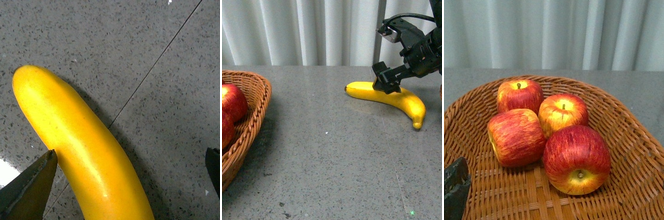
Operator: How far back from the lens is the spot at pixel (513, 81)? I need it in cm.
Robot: 34.7 cm
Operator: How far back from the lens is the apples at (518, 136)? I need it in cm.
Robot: 25.5 cm
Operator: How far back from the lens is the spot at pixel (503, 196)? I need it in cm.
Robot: 25.0 cm
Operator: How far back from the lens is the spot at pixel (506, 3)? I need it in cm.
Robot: 55.8 cm
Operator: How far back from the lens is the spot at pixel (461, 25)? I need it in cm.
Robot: 59.6 cm
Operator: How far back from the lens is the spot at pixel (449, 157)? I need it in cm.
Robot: 24.8 cm
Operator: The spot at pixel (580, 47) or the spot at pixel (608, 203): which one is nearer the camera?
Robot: the spot at pixel (608, 203)
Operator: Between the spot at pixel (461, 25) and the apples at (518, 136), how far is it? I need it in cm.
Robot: 46.6 cm
